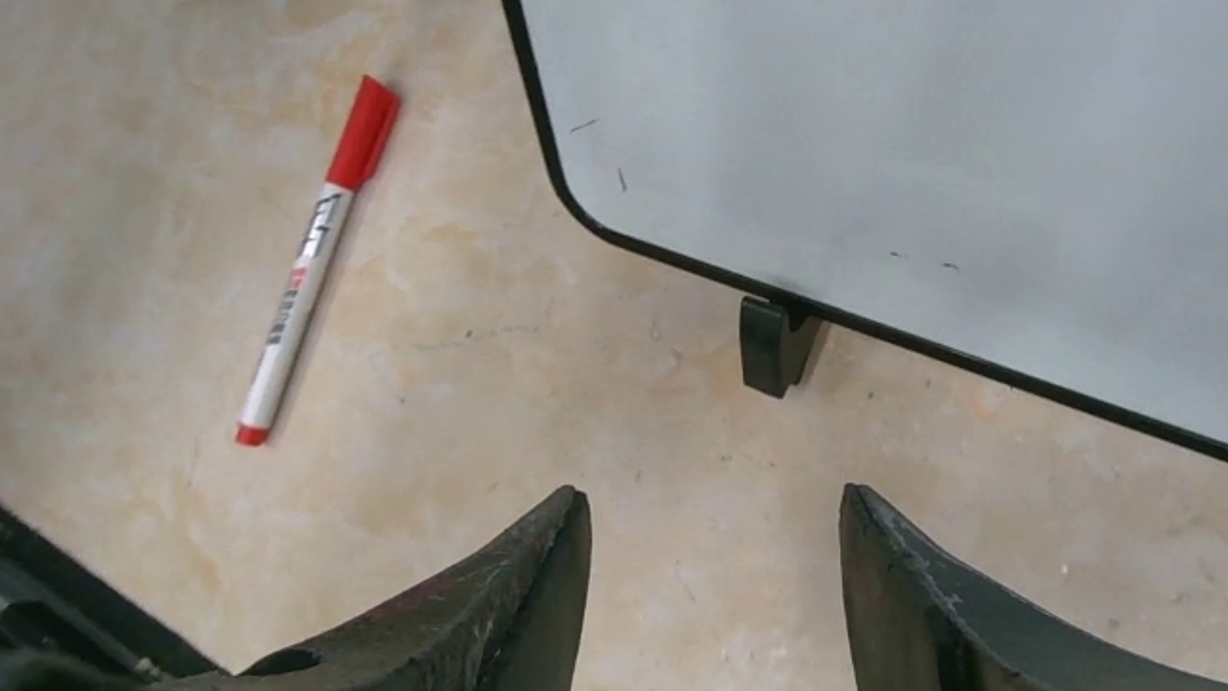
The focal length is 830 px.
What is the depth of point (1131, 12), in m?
0.133
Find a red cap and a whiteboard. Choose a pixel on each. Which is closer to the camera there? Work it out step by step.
Red cap: at (375, 109), depth ≈ 29.7 cm
Whiteboard: at (1133, 153), depth ≈ 15.1 cm
Compare the depths: 15.1 < 29.7
Answer: whiteboard
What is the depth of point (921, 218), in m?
0.186
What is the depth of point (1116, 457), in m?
0.225
